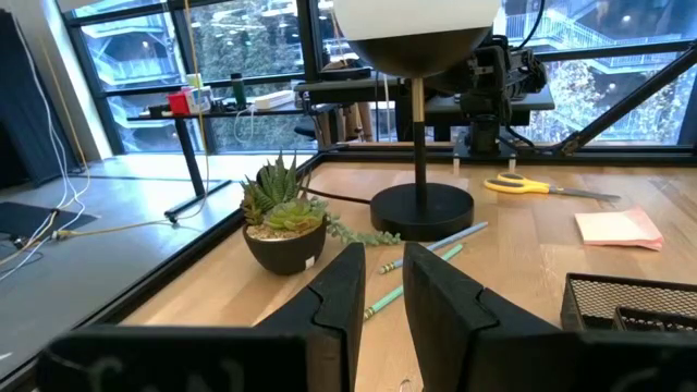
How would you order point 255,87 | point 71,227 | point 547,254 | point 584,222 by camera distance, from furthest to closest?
point 255,87, point 71,227, point 584,222, point 547,254

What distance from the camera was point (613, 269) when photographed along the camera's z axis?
14.89 inches

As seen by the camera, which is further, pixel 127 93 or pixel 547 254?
pixel 127 93

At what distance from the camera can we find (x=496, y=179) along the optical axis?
2.048 feet

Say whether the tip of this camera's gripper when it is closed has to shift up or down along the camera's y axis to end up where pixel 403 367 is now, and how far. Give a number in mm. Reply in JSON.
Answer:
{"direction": "down", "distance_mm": 122}

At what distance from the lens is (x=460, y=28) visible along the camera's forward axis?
36.6cm

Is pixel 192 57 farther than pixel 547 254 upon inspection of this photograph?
Yes

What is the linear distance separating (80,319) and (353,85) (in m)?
0.931

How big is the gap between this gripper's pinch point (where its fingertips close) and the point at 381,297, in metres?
0.281

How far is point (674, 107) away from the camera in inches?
112.21

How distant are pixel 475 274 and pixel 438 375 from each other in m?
0.347

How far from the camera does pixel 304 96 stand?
125.5 cm

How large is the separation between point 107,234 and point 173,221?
0.473 metres

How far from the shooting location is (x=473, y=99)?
682 millimetres

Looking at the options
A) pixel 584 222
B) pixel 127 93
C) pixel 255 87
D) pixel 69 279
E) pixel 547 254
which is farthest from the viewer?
pixel 127 93

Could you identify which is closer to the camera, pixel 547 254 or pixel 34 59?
pixel 547 254

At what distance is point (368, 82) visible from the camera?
1.078 metres

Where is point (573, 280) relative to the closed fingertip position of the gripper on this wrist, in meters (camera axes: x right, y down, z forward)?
(0.177, 0.050, 0.186)

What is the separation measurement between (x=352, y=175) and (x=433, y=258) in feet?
2.129

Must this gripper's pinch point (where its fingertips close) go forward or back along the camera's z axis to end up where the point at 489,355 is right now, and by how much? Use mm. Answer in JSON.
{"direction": "back", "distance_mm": 56}

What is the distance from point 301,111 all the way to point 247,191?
1.019m

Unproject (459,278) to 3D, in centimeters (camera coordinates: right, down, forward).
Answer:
(2.5, 1.8, 8.1)

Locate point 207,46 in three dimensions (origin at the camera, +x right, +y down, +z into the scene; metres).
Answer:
(-1.503, -1.593, 3.643)

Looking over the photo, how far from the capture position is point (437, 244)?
0.454 metres

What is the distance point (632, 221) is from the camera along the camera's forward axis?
43.8 cm

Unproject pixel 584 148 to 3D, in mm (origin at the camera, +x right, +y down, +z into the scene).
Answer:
(460, -100, 692)

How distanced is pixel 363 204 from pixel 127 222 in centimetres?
279.7
